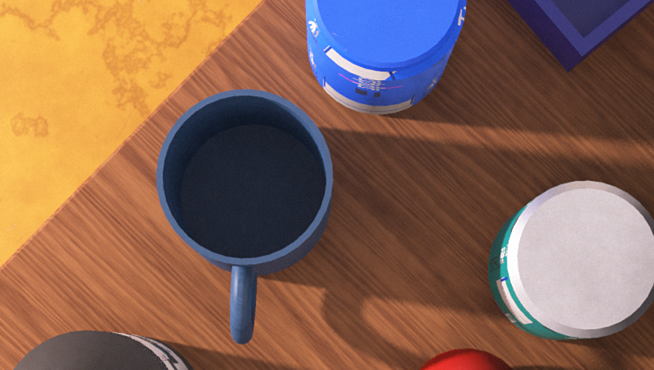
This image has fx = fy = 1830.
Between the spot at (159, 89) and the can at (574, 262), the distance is 36.9 inches.
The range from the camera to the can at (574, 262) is 33.7 inches.
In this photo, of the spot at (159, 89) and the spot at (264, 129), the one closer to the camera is the spot at (264, 129).
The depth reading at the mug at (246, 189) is 38.0 inches.
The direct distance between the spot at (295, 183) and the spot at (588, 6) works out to 7.2 inches.
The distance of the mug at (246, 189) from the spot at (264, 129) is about 1.3 inches.
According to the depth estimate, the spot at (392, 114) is 38.3 inches from the camera.
